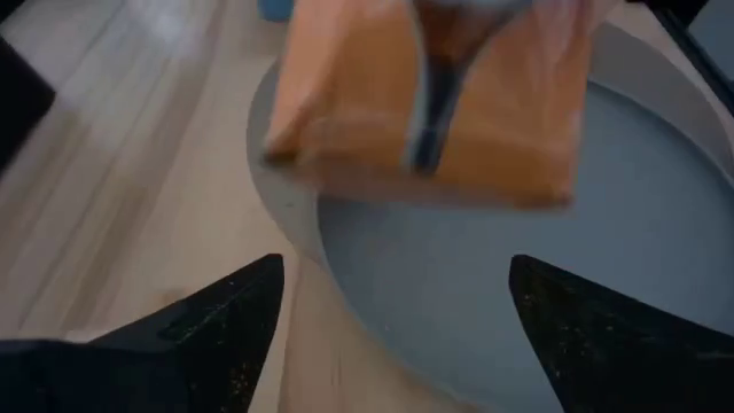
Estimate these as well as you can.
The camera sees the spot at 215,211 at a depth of 26 centimeters.
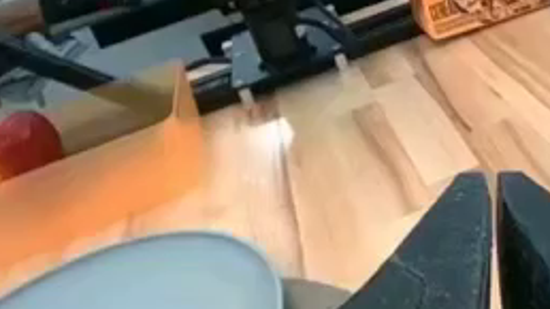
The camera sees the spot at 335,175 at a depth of 55 centimeters.
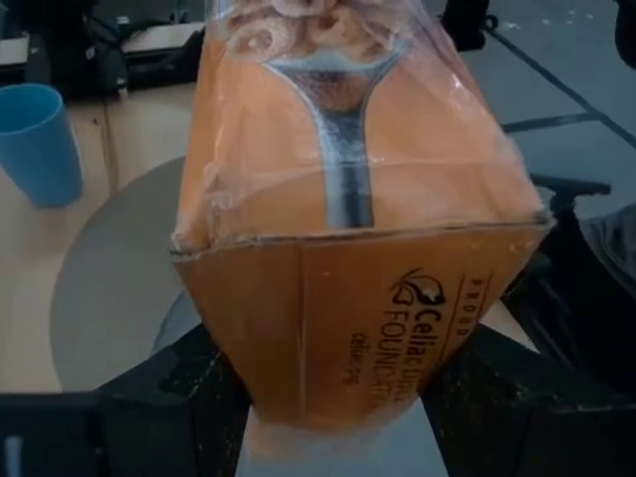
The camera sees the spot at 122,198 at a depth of 45 centimeters.
